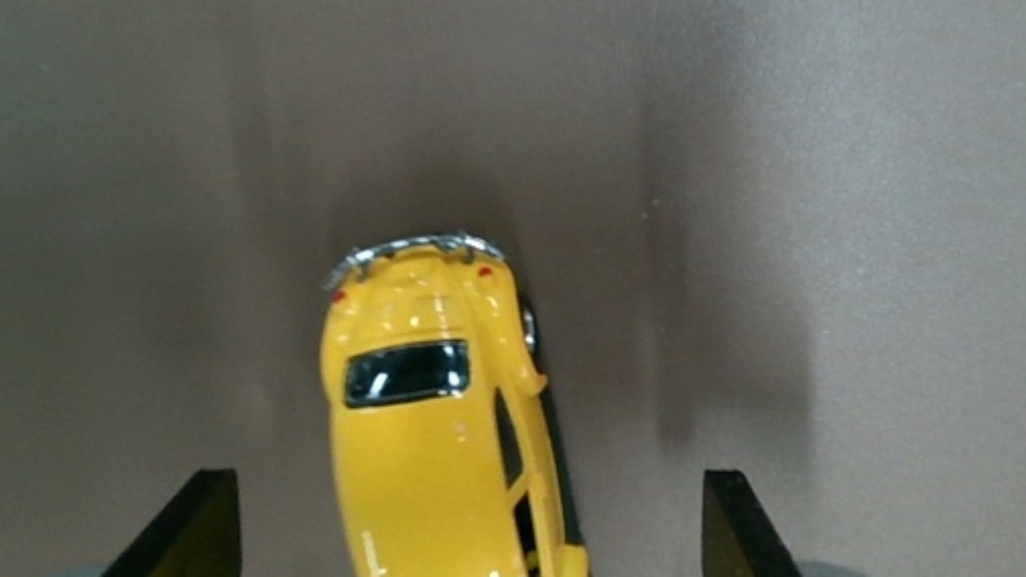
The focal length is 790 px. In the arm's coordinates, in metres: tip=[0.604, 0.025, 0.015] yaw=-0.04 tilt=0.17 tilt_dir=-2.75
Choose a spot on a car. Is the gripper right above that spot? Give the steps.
Car: pixel (450, 474)
Where the gripper would land: (472, 485)
Offset right in the image ≈ 0.002 m
Offset up in the image ≈ 0.017 m
Image right, in the arm's axes = (cos(yaw), sin(yaw)) = (cos(-0.04), sin(-0.04)) = (0.999, -0.040)
Image up, in the arm's axes = (-sin(yaw), cos(yaw)) = (0.040, 0.999)
Move = offset right × image right + offset up × image up = 0.002 × (0.999, -0.040) + 0.017 × (0.040, 0.999) = (0.003, 0.017) m
New position = tip + move = (0.604, 0.025) + (0.003, 0.017) = (0.607, 0.042) m
Distance to move = √(0.003² + 0.017²) = 0.017 m
Lined up (within 0.02 m)? 0.017 < 0.02, so yes
